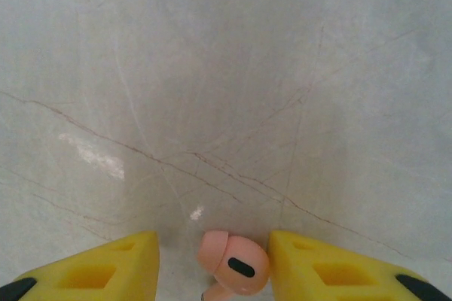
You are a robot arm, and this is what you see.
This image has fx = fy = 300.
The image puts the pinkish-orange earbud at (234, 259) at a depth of 8 cm.
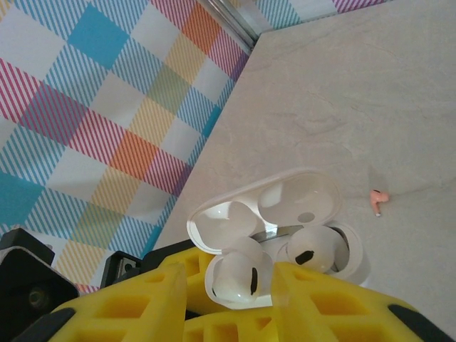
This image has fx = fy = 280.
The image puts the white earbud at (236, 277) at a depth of 9 cm.
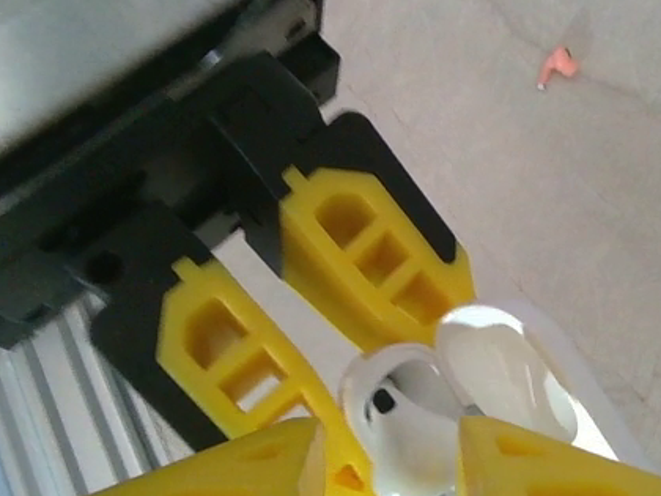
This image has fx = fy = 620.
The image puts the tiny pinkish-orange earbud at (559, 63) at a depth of 42 cm.
